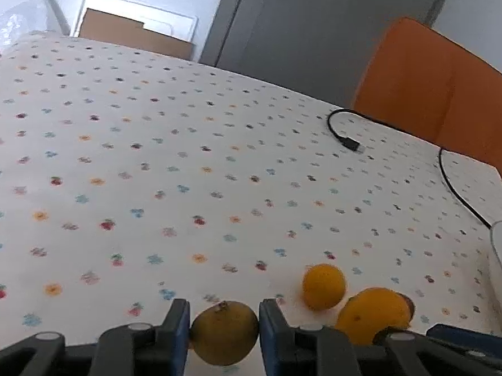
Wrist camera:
Horizontally in the camera view, the space between the brownish-yellow round fruit seen at (x=226, y=330) and the small orange fruit seen at (x=376, y=310) lies on which side of the brownish-yellow round fruit seen at (x=226, y=330), right or left?
Answer: right
Would a student be correct in claiming the camera is closer to the small orange fruit seen at (x=376, y=310) than to the brownish-yellow round fruit seen at (x=226, y=330)?
Answer: no
Advising a photographer using on-camera flash on two matching objects: which risks being overexposed, the brownish-yellow round fruit seen at (x=226, y=330) or the small orange fruit seen at (x=376, y=310)?
Answer: the brownish-yellow round fruit
Dragging the mouse pointer from the small orange fruit seen at (x=376, y=310) to the brownish-yellow round fruit seen at (x=226, y=330) in this image, which way would it move, right or left?
Answer: left
